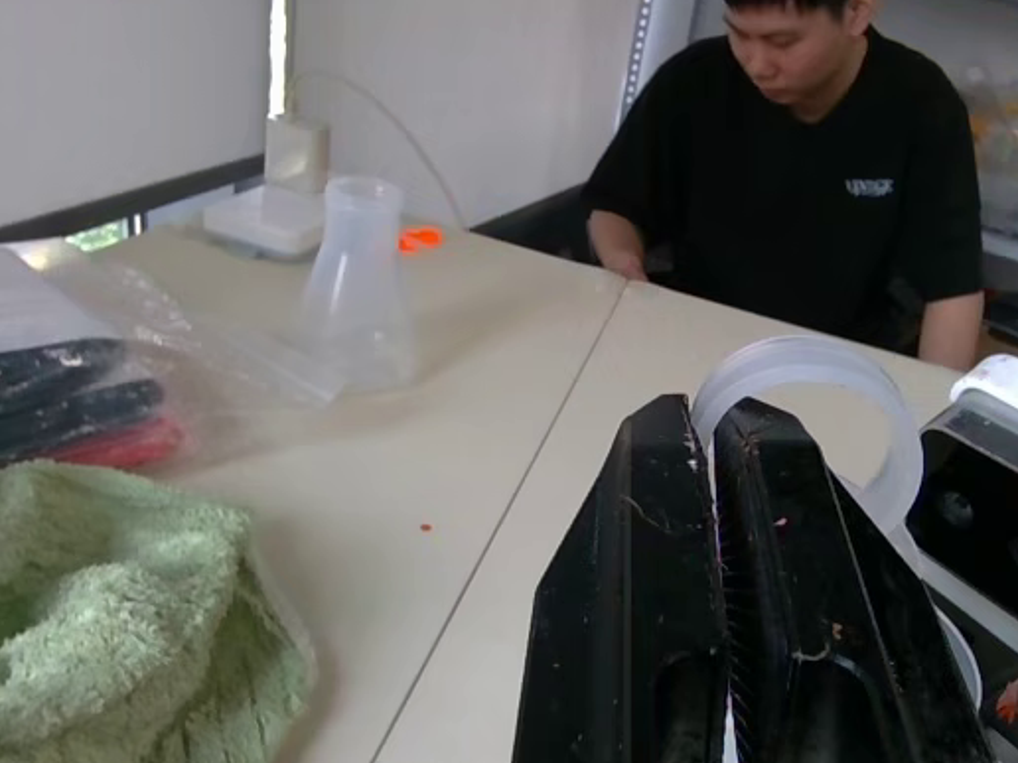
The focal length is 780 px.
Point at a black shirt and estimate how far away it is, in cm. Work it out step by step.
Location: (857, 217)
Edges: (584, 199), (975, 180)
Size in pixels = sqrt((975 - 584)**2 + (199 - 180)**2) = 391 px
Actual size ~ 53.7 cm
Depth = focal length * actual size / size in pixels = 780 * 53.7 / 391 = 107.1 cm
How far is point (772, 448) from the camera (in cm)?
7.8
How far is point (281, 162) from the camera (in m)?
0.719
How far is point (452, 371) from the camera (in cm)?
57.0
